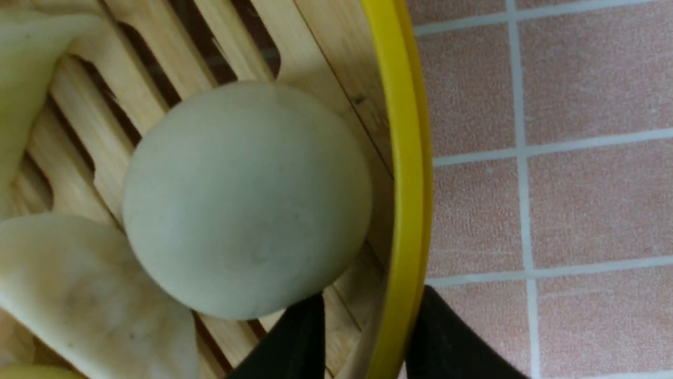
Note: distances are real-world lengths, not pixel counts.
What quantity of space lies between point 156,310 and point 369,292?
5.6 centimetres

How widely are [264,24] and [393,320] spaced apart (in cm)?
7.8

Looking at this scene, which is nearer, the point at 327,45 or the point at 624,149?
the point at 327,45

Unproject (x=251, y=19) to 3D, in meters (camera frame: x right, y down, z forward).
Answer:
(-0.025, -0.046, 0.124)

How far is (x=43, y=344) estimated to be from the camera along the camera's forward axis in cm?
13.4

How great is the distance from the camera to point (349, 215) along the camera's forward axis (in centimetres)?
9.8

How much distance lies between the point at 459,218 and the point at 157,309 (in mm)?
92

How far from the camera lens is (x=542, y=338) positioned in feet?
0.521

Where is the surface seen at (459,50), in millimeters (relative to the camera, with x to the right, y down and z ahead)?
(33, -43, 141)

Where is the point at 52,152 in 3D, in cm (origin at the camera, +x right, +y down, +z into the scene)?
(-7.7, -1.2, 12.6)

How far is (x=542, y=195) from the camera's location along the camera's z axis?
0.148 m

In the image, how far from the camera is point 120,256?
123mm

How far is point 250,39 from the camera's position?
12.1 centimetres

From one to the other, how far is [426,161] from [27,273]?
0.091 metres

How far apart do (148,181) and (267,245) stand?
27 mm

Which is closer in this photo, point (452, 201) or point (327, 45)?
point (327, 45)

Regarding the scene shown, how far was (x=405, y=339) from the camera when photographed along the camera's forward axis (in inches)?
3.66

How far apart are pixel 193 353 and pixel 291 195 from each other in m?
0.061

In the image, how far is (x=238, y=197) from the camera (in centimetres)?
9.2

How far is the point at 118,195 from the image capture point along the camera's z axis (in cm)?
12.7

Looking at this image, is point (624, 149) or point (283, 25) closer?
point (283, 25)
